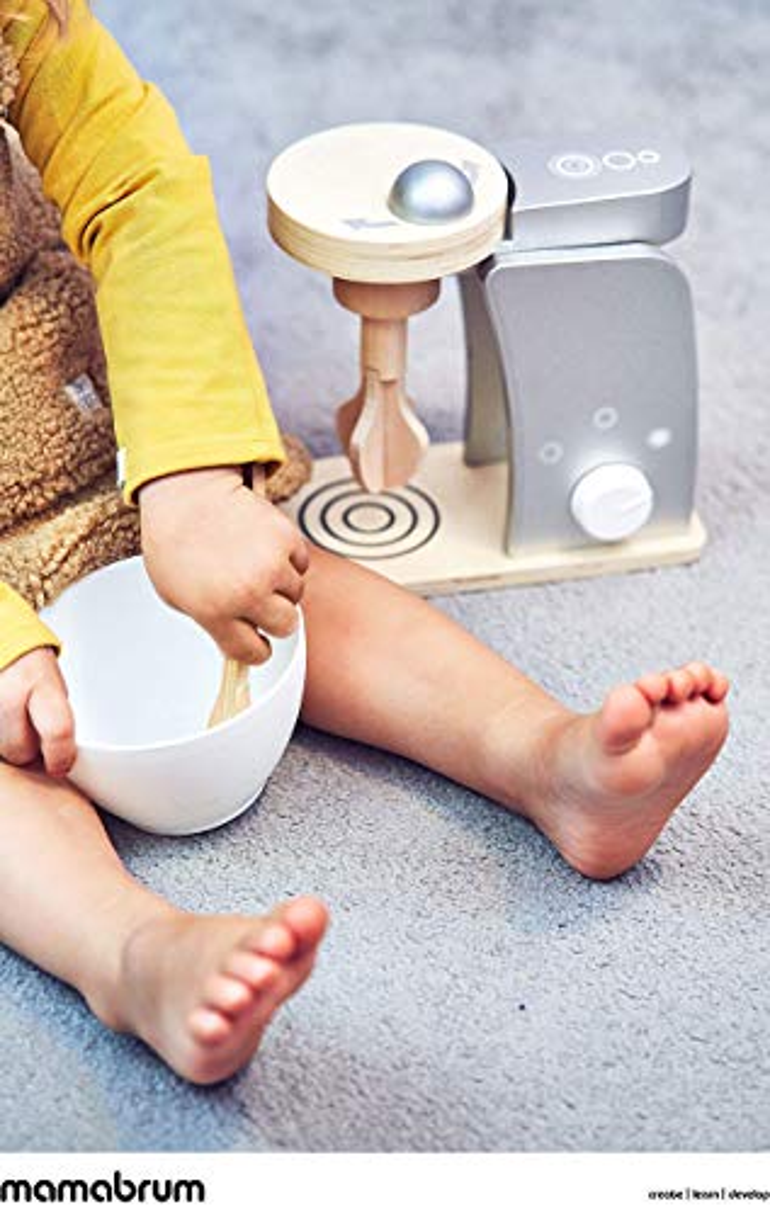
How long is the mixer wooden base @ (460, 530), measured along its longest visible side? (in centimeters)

I'd guess 18.9 centimeters.

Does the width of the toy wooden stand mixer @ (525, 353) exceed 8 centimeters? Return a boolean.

true

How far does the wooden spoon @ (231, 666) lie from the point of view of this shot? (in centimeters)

Around 106.9 centimeters.

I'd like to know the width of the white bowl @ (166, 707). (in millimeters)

About 117 millimeters.

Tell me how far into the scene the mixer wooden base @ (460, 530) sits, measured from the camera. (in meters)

Somewhere near 1.284 meters.

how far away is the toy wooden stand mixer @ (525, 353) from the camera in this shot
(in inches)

Roughly 47.3 inches.

